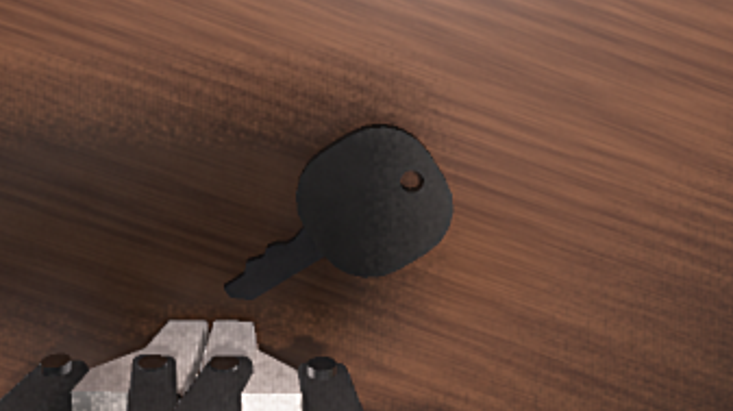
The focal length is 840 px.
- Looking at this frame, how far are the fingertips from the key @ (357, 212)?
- 1.5 inches.
